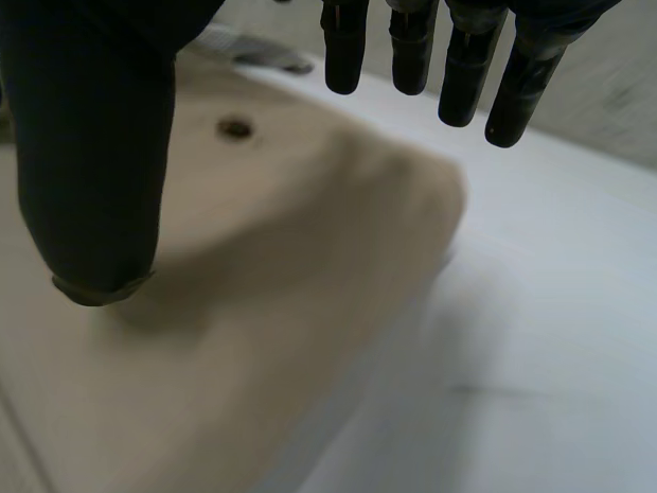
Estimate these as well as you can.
Prompt: Report the depth value at the spot at pixel (646, 22). Round it.
Response: 19 inches

Prompt: How much distance separates the camera from the spot at pixel (584, 460)? Round it.
Response: 7 inches

Prompt: How much distance lies between the spot at pixel (584, 460) and the spot at pixel (596, 108), point to point? Round it.
Response: 21 inches

Prompt: What distance is there between the spot at pixel (258, 469) and the spot at pixel (565, 416)? Round it.
Response: 5 inches

